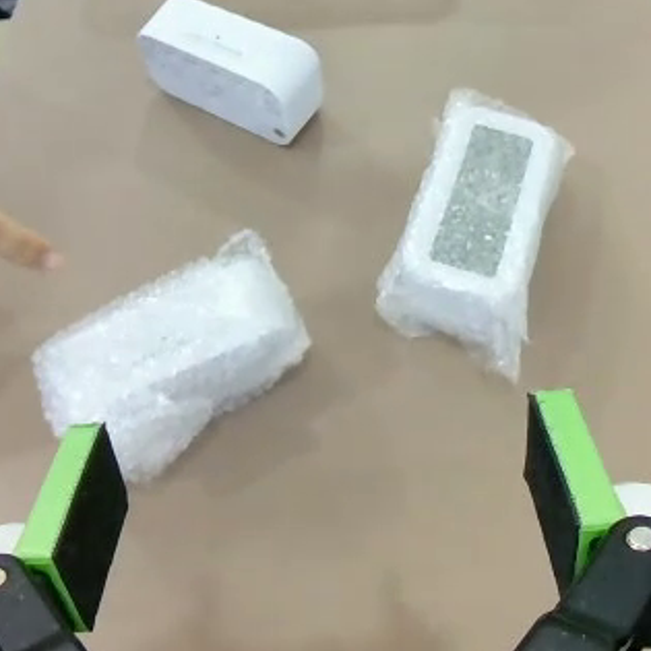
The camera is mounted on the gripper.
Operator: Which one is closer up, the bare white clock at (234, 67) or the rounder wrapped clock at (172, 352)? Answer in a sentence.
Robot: The rounder wrapped clock sits closer.
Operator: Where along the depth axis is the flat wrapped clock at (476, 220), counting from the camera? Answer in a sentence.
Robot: I'd say 44.1cm.
